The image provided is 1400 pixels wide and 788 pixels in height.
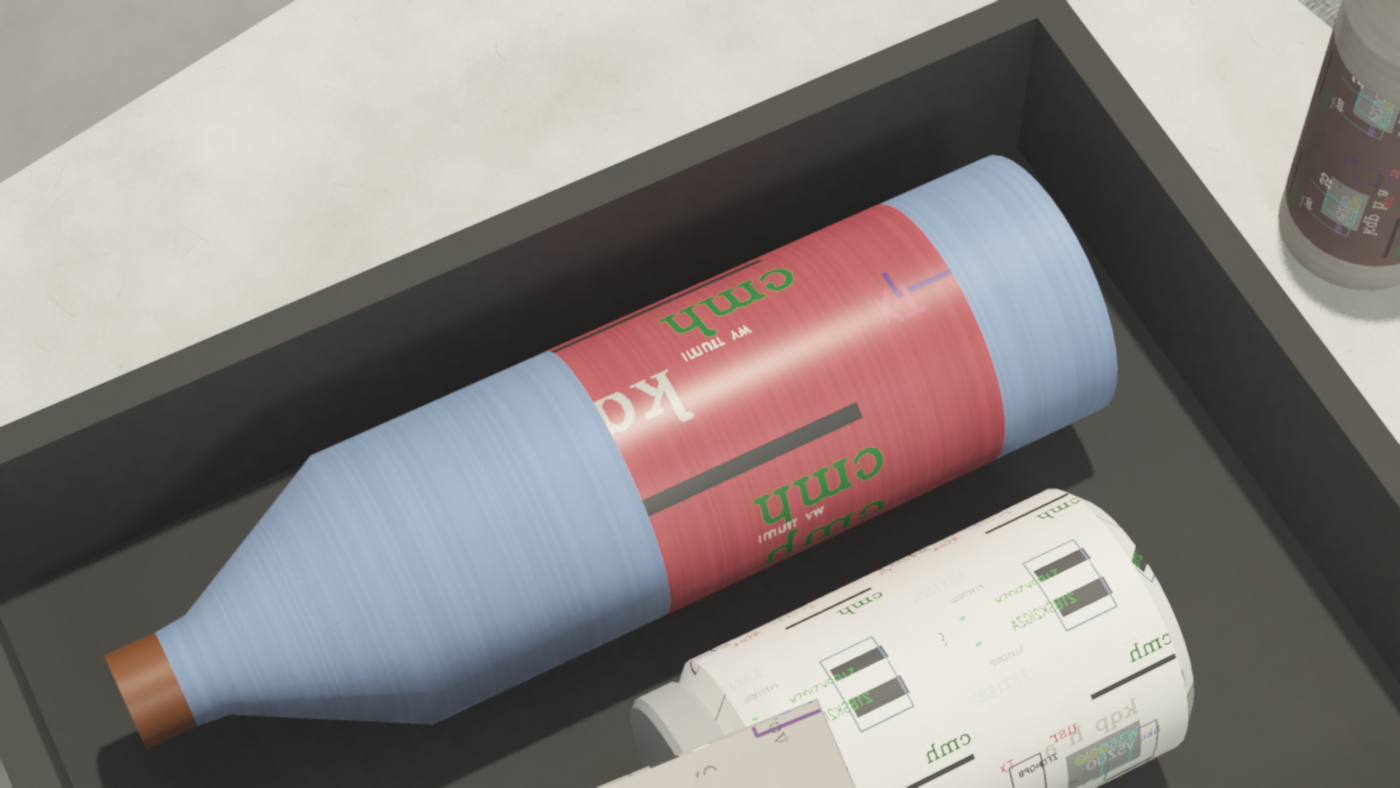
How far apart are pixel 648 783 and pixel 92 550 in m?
0.257

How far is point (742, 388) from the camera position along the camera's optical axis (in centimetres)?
79.6

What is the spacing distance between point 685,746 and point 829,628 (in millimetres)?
54

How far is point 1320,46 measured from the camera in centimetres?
96.9

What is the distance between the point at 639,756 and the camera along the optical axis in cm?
83.0

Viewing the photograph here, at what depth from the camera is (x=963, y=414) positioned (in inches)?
32.15

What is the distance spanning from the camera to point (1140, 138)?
0.858 meters

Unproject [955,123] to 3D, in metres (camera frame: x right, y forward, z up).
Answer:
(0.086, 0.911, 0.091)

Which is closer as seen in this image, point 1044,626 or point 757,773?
point 757,773

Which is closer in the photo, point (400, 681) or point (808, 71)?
point (400, 681)

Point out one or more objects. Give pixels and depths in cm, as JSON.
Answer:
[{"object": "bottle", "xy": [645, 465], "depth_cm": 78.7}]

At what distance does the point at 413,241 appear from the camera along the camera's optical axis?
93.1 cm

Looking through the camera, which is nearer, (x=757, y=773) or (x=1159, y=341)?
(x=757, y=773)

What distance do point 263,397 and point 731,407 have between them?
0.152m

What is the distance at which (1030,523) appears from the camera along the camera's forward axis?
783mm

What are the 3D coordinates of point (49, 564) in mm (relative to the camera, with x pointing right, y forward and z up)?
(-205, 859, -54)

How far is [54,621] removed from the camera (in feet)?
2.808

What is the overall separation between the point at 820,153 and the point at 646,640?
169mm
